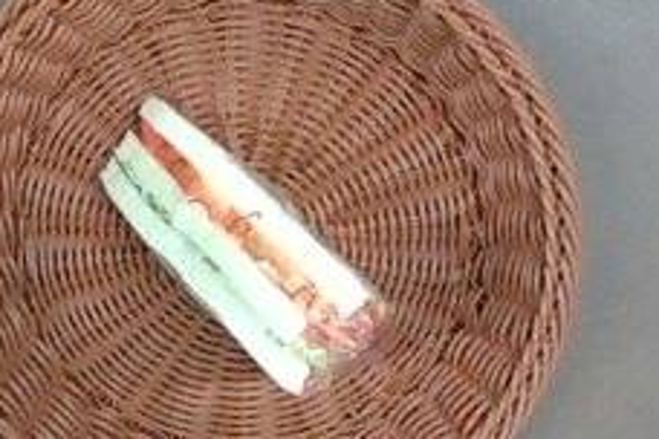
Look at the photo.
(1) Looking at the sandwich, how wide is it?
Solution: The sandwich is roughly 2.0 in across.
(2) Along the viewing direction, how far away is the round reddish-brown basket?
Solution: Looking through the camera, the round reddish-brown basket is about 20.1 in away.
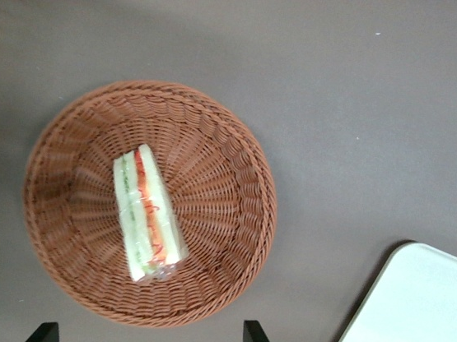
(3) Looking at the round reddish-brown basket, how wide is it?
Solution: The round reddish-brown basket is roughly 11.4 in across.
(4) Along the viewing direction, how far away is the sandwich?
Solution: Looking through the camera, the sandwich is about 12.8 in away.
